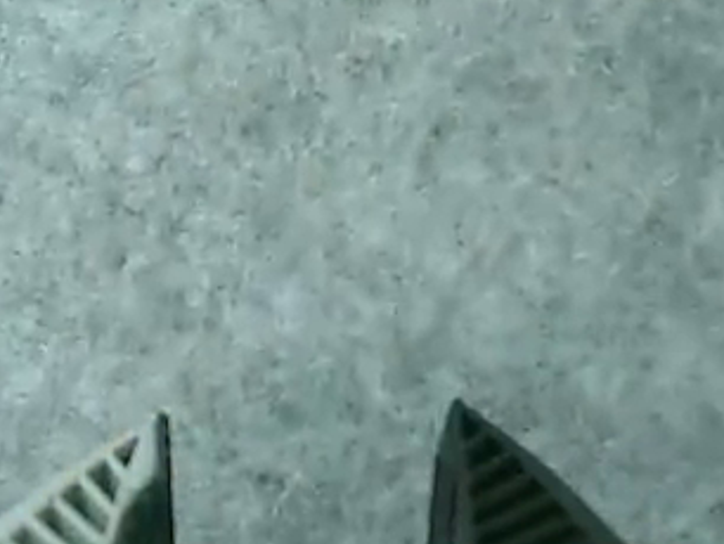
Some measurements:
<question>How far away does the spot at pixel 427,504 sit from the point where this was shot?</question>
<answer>approx. 15.0 cm</answer>
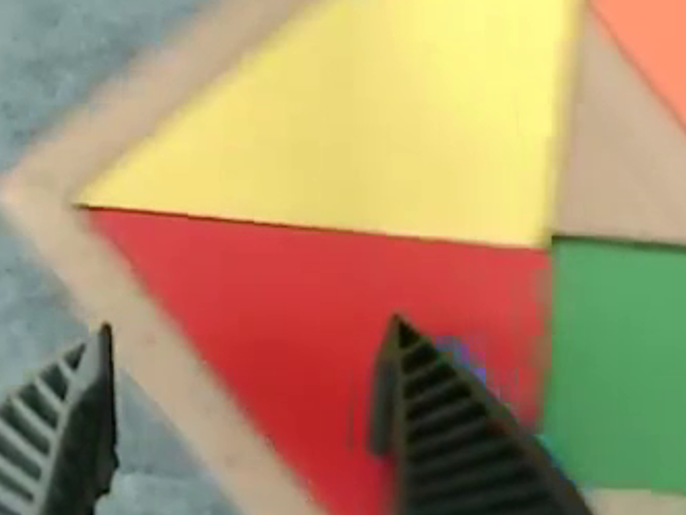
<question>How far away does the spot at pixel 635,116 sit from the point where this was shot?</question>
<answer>approx. 13.8 cm</answer>
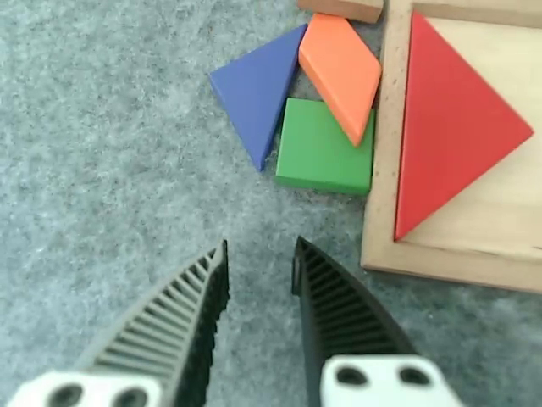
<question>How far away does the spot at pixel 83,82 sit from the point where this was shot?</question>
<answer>approx. 16.1 cm</answer>
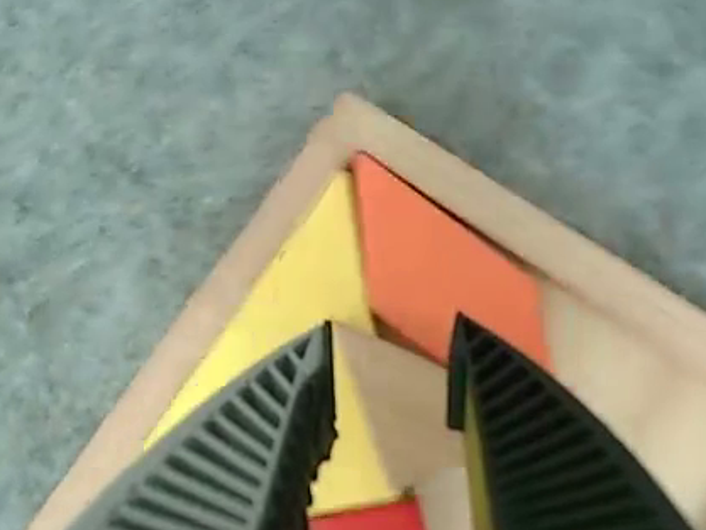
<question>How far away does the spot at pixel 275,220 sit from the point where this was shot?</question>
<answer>approx. 15.5 cm</answer>
